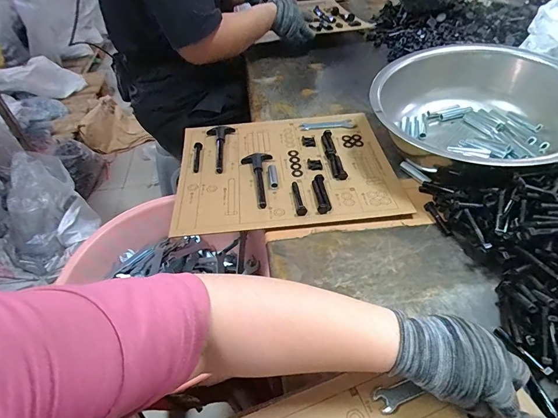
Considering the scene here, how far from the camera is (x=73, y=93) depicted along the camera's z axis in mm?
2079

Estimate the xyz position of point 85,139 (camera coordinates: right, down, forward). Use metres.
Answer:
(-1.096, -0.395, 1.897)

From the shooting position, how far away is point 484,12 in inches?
40.40

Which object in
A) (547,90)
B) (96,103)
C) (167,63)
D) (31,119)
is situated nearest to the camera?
(547,90)

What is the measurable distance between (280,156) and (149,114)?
1.764ft

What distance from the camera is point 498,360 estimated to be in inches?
10.98

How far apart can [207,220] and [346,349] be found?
0.319m

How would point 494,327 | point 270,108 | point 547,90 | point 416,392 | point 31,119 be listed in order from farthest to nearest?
1. point 31,119
2. point 270,108
3. point 547,90
4. point 494,327
5. point 416,392

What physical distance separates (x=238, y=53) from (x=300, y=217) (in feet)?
2.074

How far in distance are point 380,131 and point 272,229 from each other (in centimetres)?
35.5

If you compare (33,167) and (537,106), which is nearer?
(537,106)

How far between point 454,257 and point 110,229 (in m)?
0.609

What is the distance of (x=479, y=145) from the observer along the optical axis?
0.602m

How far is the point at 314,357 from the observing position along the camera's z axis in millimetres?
269

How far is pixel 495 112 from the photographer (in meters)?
0.670

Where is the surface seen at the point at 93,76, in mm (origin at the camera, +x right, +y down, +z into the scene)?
(-1239, -885, 2245)

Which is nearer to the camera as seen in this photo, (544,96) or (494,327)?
(494,327)

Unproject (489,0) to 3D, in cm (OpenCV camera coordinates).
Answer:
(77.8, -77.0, 124.2)

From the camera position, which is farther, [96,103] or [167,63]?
[96,103]

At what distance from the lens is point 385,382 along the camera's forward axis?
1.115 ft

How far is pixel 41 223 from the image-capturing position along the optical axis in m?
1.266

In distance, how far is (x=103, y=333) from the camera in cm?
19.5

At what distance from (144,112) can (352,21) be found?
2.382ft
